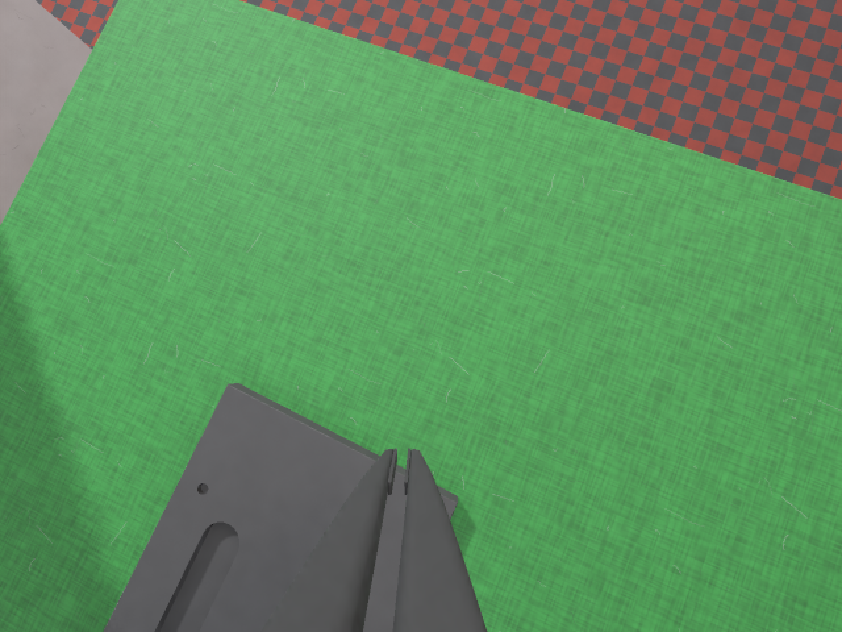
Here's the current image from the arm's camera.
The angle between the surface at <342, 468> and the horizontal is 0°.
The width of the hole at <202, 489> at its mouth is 0.6 cm.
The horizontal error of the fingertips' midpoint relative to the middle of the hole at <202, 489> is 12.6 cm.
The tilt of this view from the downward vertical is 8°.
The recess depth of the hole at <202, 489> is 0.3 cm.
